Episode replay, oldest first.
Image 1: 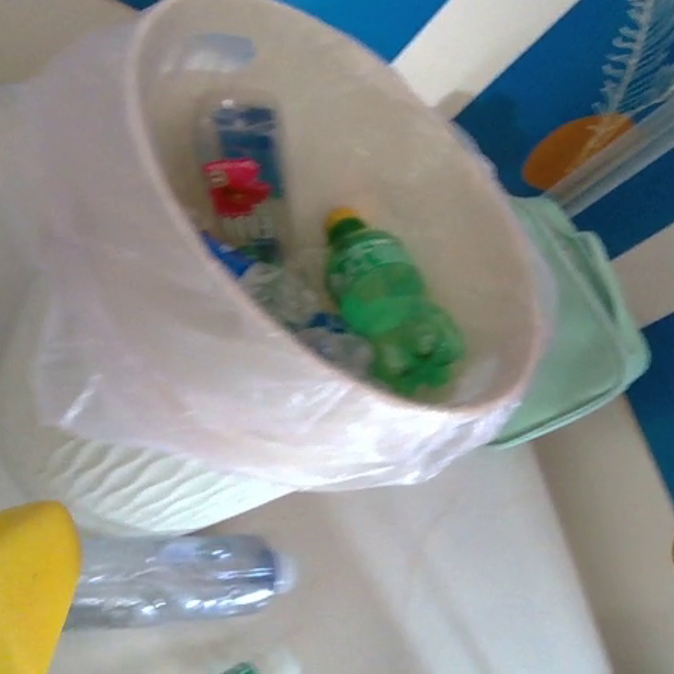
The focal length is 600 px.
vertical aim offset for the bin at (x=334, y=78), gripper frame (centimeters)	4.1 up
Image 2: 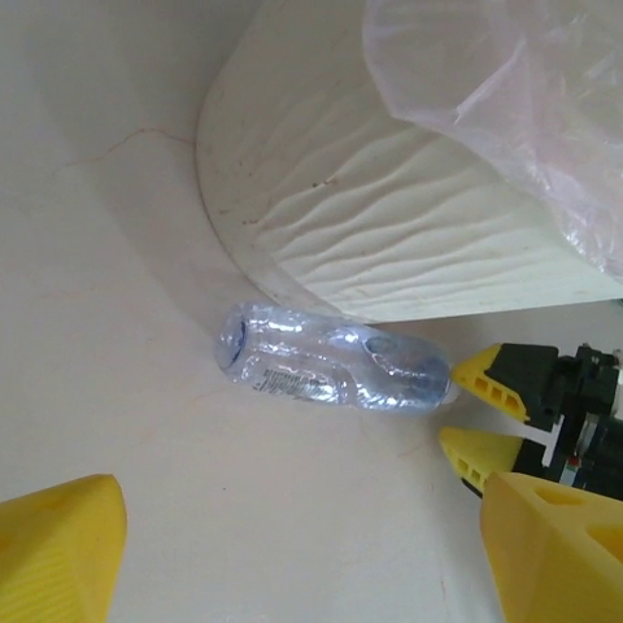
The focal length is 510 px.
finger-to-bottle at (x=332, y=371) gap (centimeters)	21.5
